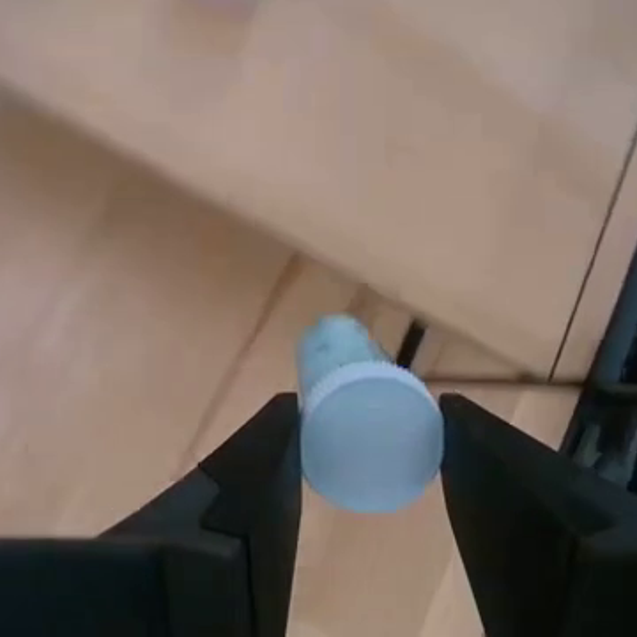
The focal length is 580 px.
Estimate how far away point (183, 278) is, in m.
0.338
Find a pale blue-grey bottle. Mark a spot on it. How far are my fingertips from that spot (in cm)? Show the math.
Where the fingertips would meet: at (369, 424), depth ≈ 11.0 cm
Pale blue-grey bottle: at (363, 425), depth ≈ 9.3 cm
Ahead = object depth − fingertip depth = 9.3 − 11.0 = -1.7 cm
Right of the fingertips ≈ -0.2 cm
Down from the fingertips ≈ -0.3 cm
Straight-line distance = √(ahead² + right² + down²) = √((-1.7)² + (-0.2)² + (-0.3)²) = 1.7 cm
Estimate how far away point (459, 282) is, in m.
0.216
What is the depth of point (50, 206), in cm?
32.2
